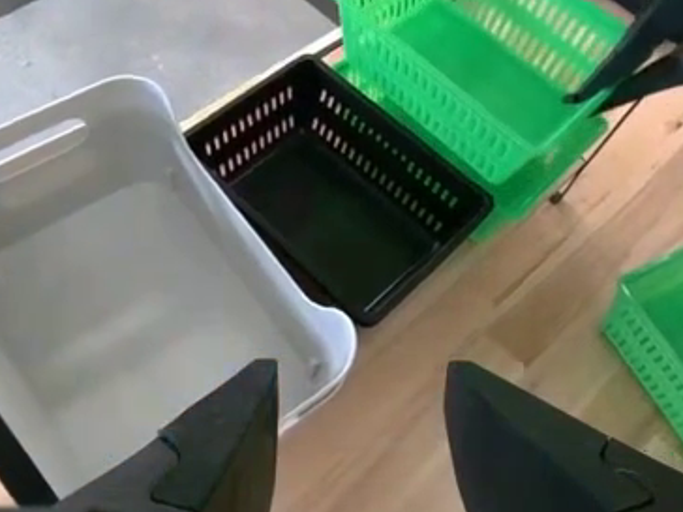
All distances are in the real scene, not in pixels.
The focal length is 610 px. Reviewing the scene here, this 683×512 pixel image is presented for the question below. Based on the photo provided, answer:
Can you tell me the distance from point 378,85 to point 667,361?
266 millimetres

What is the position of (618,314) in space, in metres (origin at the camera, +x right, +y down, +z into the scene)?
(0.189, 0.040, 0.420)

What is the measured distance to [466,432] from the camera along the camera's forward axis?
93 millimetres

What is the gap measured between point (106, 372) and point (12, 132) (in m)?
0.14

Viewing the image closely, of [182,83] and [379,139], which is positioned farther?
[182,83]

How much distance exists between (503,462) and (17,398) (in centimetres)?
30.9

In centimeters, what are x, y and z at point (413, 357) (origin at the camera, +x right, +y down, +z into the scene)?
(4.9, 6.9, 41.3)

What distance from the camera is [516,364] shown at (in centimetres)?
42.0

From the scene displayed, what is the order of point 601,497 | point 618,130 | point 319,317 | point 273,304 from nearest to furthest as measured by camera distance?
point 601,497 < point 319,317 < point 273,304 < point 618,130

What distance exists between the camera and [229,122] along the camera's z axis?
16.14 inches

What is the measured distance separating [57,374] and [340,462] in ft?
0.58

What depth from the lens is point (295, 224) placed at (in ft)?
1.45

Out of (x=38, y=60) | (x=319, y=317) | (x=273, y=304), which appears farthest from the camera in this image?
(x=38, y=60)

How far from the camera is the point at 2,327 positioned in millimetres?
338

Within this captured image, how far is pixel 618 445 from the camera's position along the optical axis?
0.242 feet

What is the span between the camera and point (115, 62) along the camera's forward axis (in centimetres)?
163.9

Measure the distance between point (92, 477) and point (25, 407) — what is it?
2.08 inches

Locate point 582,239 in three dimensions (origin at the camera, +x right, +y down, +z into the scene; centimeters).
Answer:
(18.7, -1.3, 48.0)

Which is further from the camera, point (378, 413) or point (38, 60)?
point (38, 60)

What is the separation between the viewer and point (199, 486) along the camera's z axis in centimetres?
6.1

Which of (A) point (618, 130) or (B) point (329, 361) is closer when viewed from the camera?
(B) point (329, 361)

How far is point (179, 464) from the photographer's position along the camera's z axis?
65mm
